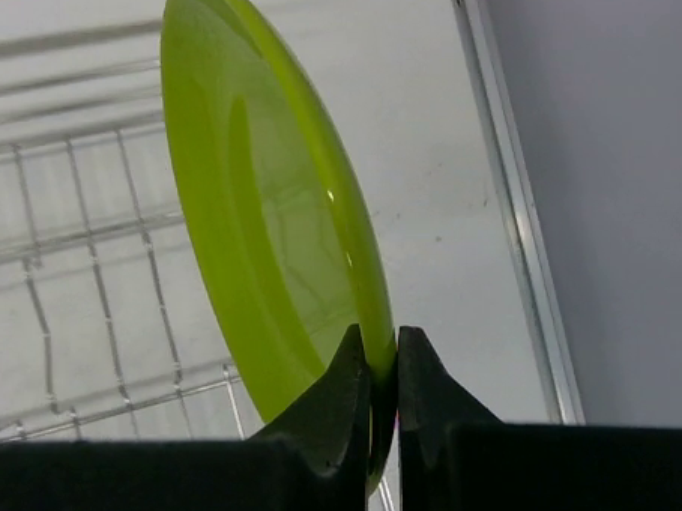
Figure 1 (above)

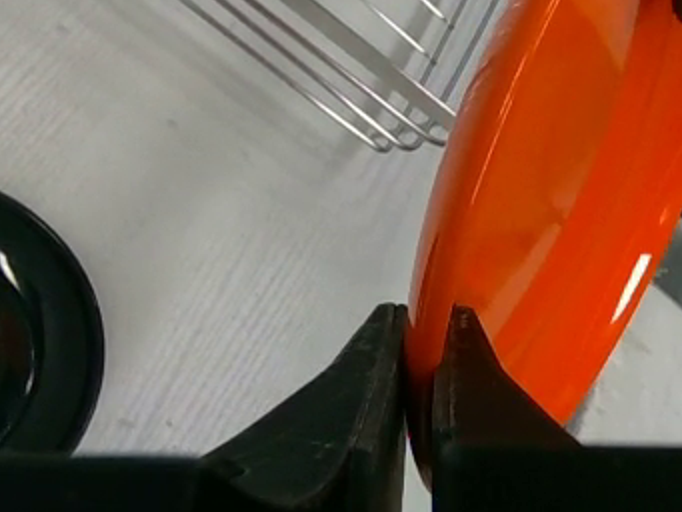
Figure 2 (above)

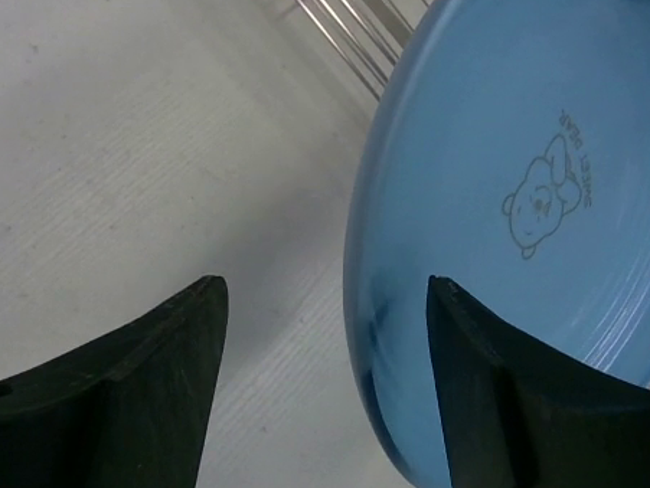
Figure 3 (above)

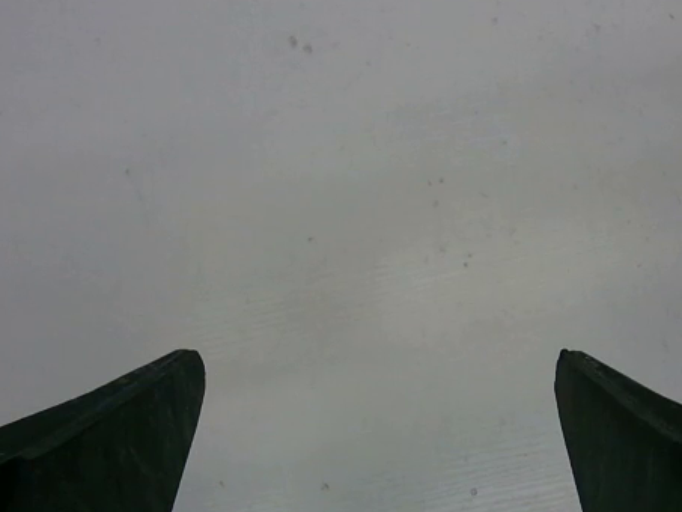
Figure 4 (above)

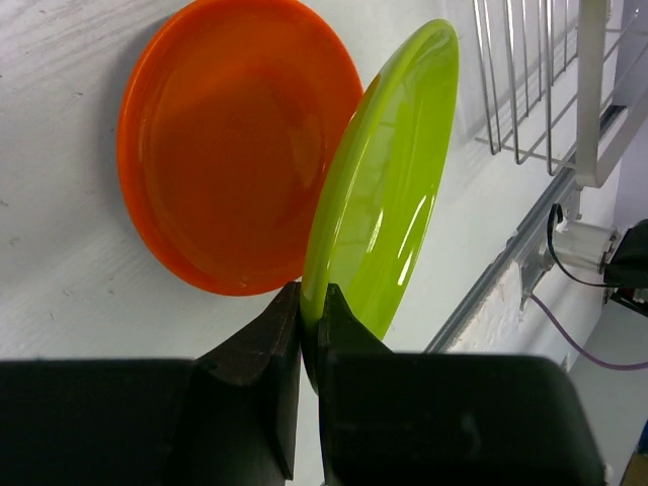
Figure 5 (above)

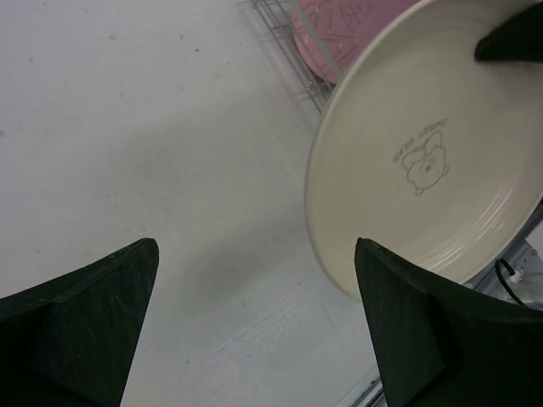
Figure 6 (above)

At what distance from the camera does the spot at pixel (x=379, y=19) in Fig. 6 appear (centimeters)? 46.7
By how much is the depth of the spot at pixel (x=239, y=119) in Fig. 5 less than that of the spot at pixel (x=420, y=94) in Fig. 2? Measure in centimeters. 12.8
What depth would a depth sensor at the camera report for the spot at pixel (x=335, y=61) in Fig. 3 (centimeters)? 44.5
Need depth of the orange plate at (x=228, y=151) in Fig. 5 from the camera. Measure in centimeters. 20.5
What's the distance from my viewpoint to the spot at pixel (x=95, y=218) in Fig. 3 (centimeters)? 35.3
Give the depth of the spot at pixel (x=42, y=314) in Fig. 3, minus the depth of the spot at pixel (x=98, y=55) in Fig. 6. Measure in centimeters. -8.9
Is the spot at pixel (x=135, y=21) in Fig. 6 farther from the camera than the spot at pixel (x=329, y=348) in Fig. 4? Yes
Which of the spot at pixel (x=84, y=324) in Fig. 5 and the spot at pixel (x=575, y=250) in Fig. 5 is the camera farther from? spot at pixel (x=575, y=250) in Fig. 5
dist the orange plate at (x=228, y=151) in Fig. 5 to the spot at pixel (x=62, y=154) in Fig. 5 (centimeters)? 7.4
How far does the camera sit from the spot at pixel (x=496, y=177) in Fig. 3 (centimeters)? 17.9
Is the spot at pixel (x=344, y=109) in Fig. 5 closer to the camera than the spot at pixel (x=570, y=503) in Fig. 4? Yes
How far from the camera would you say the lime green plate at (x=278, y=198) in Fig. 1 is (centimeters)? 19.7
